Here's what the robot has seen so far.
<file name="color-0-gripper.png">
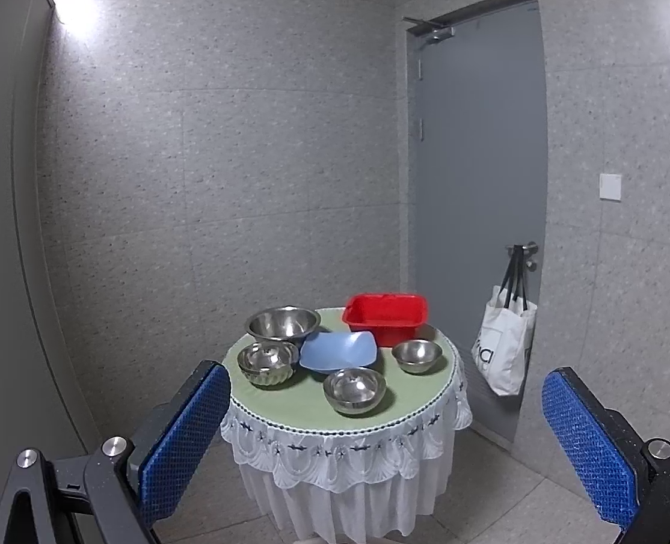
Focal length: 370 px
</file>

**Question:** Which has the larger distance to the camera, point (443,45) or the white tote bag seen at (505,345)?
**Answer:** point (443,45)

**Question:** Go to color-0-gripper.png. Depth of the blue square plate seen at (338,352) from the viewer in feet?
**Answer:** 2.9

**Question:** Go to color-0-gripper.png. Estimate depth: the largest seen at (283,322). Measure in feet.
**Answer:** 3.4

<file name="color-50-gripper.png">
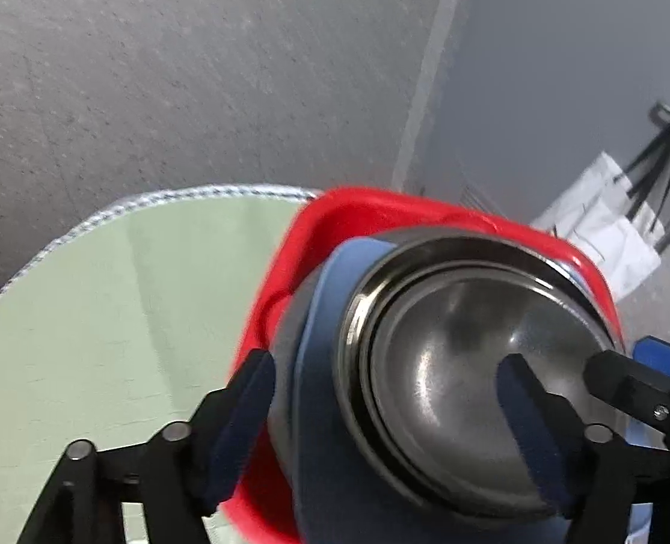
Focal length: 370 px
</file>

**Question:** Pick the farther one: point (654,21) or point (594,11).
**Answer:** point (594,11)

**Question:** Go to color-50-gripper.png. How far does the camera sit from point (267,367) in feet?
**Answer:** 0.4

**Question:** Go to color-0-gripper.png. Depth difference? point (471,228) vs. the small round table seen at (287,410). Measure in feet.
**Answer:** 3.1

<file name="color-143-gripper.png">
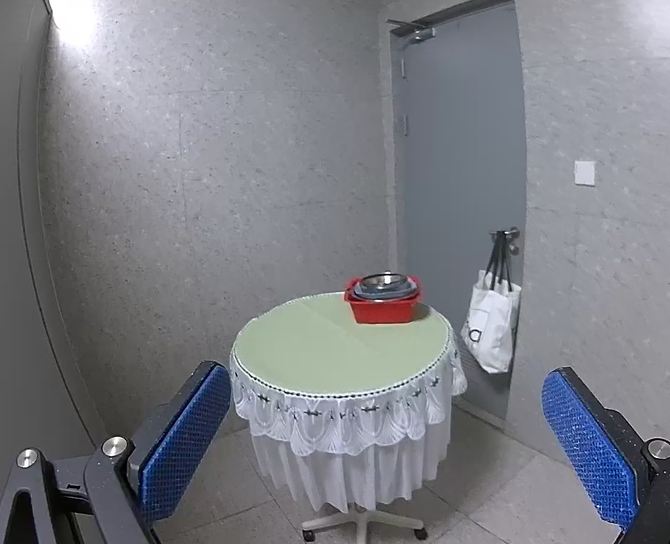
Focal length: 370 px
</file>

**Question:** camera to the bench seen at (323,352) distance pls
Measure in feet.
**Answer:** 3.1

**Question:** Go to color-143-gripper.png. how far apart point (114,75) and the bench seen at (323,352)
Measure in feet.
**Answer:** 4.8

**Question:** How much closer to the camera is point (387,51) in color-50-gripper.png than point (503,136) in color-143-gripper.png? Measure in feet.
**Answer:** 2.5

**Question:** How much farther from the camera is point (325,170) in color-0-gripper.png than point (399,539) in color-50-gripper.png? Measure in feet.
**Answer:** 5.6

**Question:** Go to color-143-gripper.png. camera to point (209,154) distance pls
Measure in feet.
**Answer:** 5.2

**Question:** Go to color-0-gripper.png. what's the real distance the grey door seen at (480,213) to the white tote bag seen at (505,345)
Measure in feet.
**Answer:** 2.0

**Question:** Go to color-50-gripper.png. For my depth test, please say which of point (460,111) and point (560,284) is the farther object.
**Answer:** point (460,111)

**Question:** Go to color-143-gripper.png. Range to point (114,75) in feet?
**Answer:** 4.1

